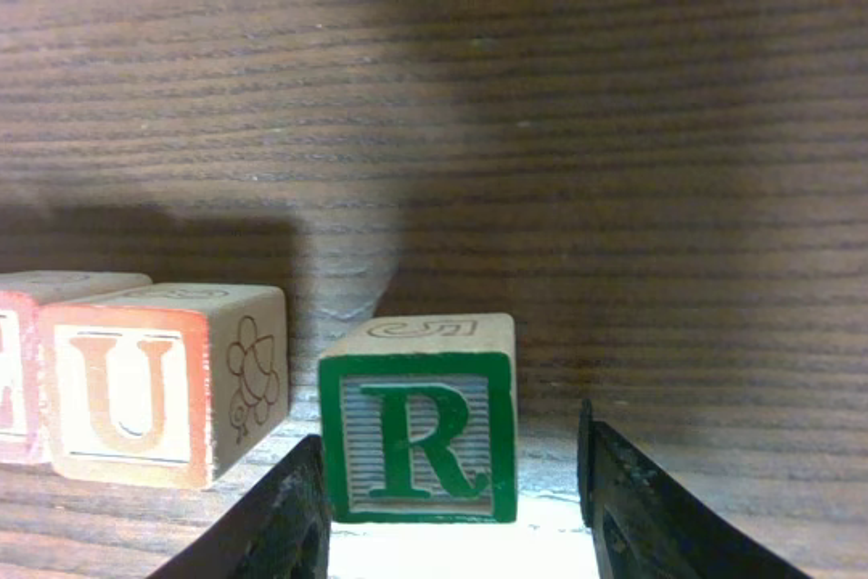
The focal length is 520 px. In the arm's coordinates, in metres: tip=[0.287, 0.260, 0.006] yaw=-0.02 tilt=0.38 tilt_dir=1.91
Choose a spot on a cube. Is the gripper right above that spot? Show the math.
Cube: at (415, 375)
Going straight down, the gripper lands at: (444, 478)
Gap right in the image ≈ -0.001 m
Gap up in the image ≈ 0.023 m
Image right, in the arm's axes = (cos(yaw), sin(yaw)) = (cos(-0.02), sin(-0.02)) = (1.000, -0.020)
Image up, in the arm's axes = (-sin(yaw), cos(yaw)) = (0.020, 1.000)
Move = gap right · image right + gap up · image up = -0.001 · (1.000, -0.020) + 0.023 · (0.020, 1.000) = (-0.001, 0.023) m
Target = tip + move = (0.287, 0.260) + (-0.001, 0.023) = (0.286, 0.283) m
Length of the move = √((-0.001)² + 0.023²) = 0.023 m
Lined up (within 0.02 m)? 0.023 ≥ 0.02, so no
